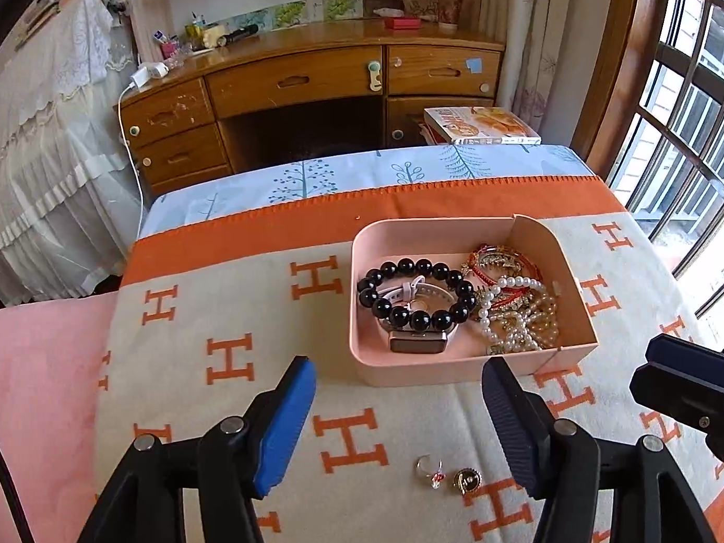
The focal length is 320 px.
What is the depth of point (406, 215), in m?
0.34
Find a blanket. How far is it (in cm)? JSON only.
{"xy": [199, 362], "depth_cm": 23.5}
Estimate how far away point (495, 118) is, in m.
0.70
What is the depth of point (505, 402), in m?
0.09
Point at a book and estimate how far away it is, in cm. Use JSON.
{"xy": [483, 127], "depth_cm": 66.5}
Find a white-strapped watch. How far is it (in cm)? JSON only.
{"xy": [417, 341], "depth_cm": 22.8}
